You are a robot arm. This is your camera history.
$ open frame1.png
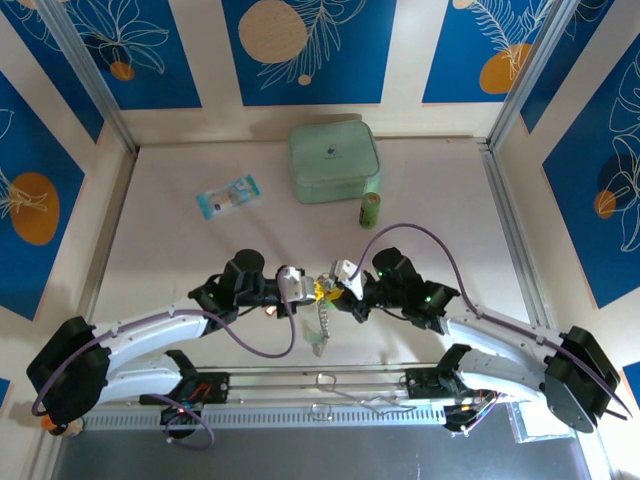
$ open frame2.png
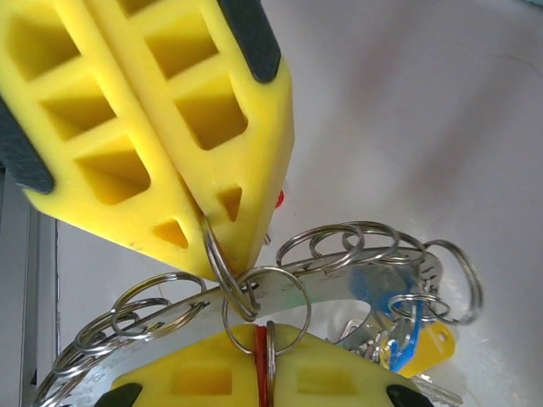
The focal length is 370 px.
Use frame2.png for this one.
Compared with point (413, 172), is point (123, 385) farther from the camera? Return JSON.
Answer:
{"answer": false}
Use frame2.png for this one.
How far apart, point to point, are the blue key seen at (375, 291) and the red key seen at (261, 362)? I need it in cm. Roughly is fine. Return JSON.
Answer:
{"answer_cm": 6}
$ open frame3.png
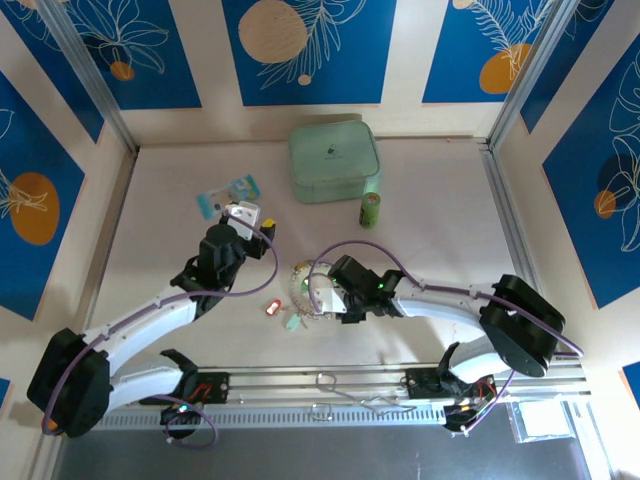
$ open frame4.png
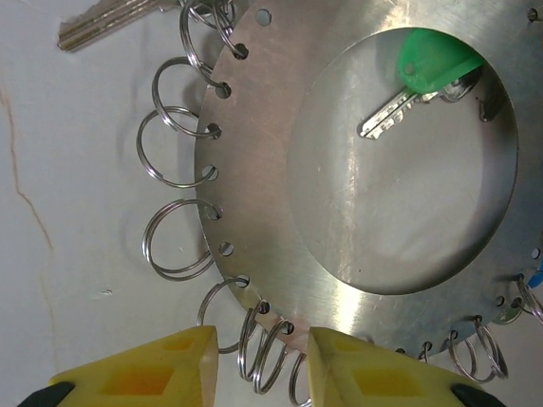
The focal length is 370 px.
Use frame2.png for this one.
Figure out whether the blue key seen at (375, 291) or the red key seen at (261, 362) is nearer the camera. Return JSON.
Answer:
{"answer": "red key"}
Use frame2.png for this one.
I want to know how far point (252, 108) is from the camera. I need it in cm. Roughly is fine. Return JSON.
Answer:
{"answer_cm": 6}
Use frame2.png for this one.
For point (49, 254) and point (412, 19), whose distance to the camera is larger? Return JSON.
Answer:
{"answer": "point (412, 19)"}
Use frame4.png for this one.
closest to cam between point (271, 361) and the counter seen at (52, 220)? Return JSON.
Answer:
{"answer": "counter seen at (52, 220)"}
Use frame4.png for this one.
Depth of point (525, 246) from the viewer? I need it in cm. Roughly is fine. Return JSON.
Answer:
{"answer_cm": 14}
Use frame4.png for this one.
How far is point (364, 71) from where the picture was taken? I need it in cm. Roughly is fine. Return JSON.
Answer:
{"answer_cm": 12}
